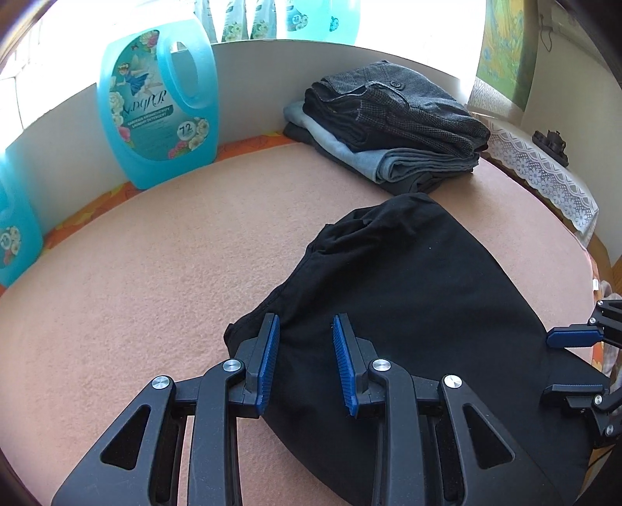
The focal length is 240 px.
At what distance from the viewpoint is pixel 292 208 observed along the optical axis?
0.223 m

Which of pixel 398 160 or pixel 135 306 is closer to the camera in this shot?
pixel 135 306

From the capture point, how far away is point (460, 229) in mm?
158

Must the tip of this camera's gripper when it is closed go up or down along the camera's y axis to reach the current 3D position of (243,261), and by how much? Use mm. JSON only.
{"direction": "up", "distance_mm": 32}

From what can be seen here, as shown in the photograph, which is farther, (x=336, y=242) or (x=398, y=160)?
(x=398, y=160)

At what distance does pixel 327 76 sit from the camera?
0.345 m

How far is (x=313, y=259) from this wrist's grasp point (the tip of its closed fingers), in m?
0.036

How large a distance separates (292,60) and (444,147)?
0.278 meters

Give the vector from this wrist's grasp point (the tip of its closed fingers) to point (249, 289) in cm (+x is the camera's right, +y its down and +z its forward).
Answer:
(-3.9, -1.4, 3.1)

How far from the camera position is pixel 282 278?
0.168m

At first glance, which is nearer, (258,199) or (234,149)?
(258,199)

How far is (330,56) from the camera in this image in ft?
1.040

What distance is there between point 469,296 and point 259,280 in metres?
0.145

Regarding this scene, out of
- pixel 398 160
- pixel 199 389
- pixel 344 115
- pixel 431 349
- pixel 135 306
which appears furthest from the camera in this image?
pixel 344 115

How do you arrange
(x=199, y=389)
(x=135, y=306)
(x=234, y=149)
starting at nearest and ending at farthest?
1. (x=199, y=389)
2. (x=135, y=306)
3. (x=234, y=149)

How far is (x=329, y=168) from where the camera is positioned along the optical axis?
281 mm

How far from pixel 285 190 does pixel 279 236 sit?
0.069m

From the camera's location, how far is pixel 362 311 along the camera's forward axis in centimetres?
13.2

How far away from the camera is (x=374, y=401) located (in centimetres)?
6.4

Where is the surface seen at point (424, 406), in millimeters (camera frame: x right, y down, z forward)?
(39, 49, 61)

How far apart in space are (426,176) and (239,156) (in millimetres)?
242

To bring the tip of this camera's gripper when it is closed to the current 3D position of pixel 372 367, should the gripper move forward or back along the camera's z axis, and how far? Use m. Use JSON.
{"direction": "back", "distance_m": 0.055}

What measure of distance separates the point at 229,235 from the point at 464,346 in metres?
0.195

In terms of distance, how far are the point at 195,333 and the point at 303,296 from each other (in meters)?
0.075

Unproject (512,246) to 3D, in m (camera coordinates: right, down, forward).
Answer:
(0.247, -0.015, 0.209)

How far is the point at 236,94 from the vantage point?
0.295m

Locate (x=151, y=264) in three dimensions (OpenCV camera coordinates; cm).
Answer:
(-13.1, 0.5, 17.2)
